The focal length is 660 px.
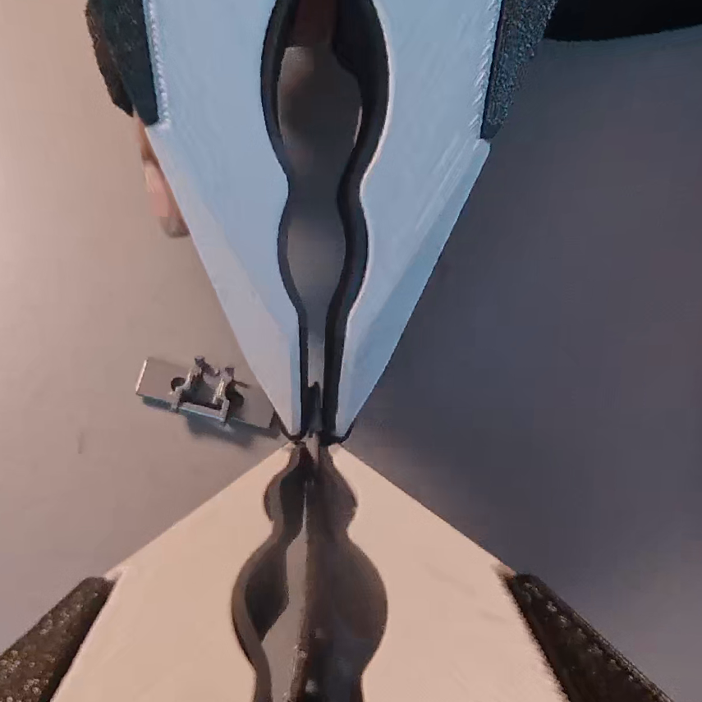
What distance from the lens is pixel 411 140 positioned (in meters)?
0.136

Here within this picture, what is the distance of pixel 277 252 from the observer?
0.442ft

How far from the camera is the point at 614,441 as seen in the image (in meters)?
0.199

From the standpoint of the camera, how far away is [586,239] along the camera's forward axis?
0.227 meters

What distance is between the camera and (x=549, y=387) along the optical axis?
8.00 inches

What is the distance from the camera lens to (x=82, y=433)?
0.178 m

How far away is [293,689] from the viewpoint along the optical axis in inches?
6.09

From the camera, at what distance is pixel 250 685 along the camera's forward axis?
0.232ft
